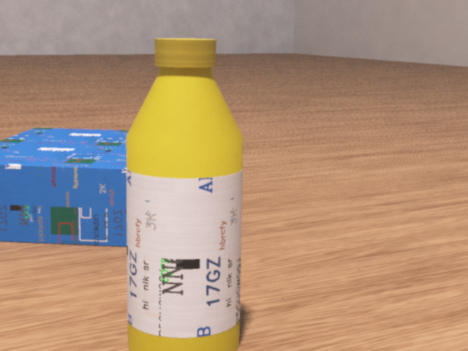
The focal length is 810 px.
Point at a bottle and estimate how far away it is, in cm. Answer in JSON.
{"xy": [184, 208], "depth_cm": 38.0}
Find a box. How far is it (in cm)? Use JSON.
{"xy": [63, 187], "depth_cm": 59.5}
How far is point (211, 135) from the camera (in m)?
0.379
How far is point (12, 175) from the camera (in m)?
0.596
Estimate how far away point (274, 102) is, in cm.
167.8
